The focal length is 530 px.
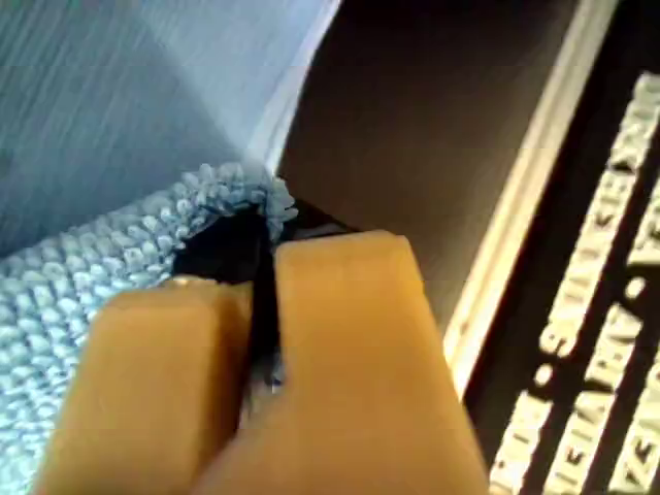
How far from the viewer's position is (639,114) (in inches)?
20.83

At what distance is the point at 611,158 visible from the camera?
1.742ft
